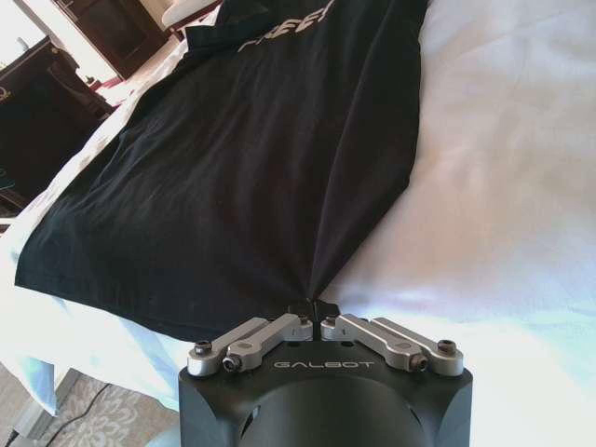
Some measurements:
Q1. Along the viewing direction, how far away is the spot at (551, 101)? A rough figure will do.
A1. 21 cm

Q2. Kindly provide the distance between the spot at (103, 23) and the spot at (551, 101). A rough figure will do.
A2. 515 cm

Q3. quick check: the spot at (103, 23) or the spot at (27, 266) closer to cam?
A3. the spot at (27, 266)

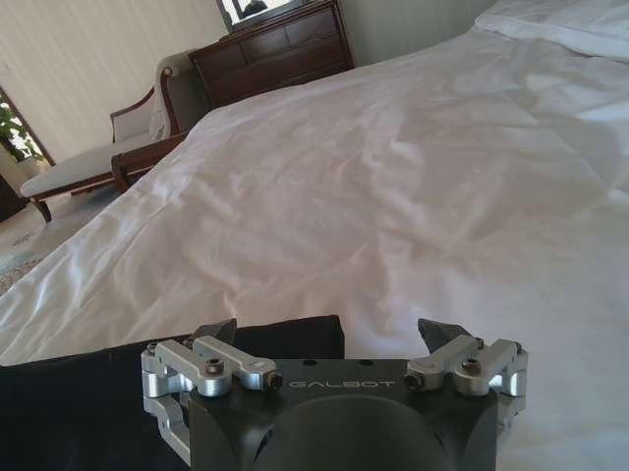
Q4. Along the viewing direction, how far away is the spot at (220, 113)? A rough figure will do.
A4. 146 cm

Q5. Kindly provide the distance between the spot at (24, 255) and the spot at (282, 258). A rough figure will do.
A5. 325 cm

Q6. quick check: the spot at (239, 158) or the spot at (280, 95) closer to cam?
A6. the spot at (239, 158)

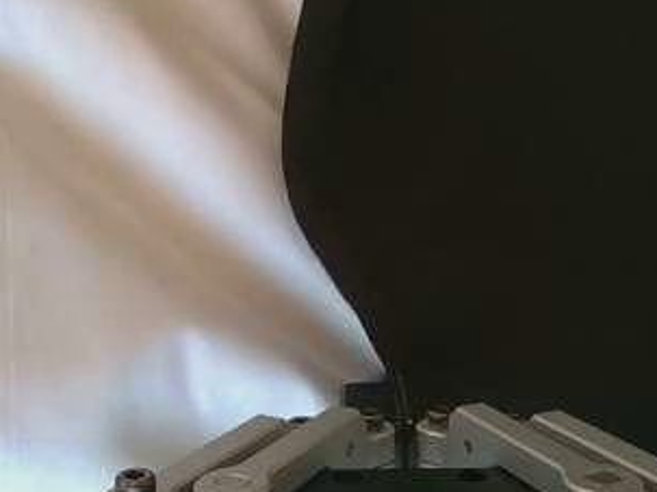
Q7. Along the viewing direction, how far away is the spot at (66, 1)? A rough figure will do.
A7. 28 cm

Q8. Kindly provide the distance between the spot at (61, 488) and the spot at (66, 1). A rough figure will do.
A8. 16 cm

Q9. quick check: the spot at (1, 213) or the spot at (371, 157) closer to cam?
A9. the spot at (1, 213)

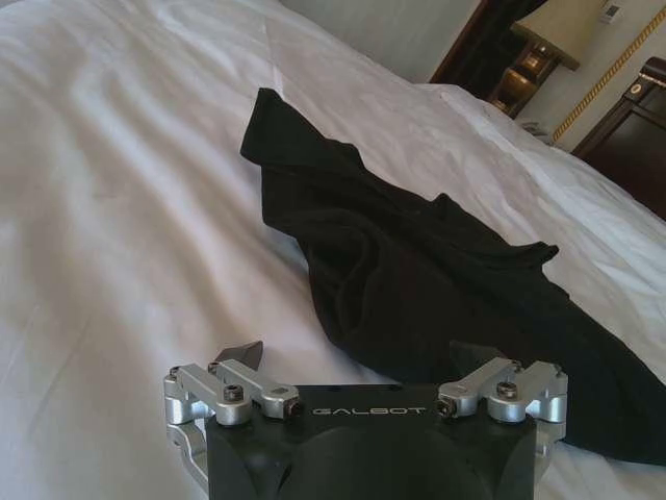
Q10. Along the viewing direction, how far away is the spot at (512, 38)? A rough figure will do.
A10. 317 cm

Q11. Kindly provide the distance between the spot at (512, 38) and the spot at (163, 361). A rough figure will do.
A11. 374 cm

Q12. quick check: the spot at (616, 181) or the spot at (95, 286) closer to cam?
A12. the spot at (95, 286)

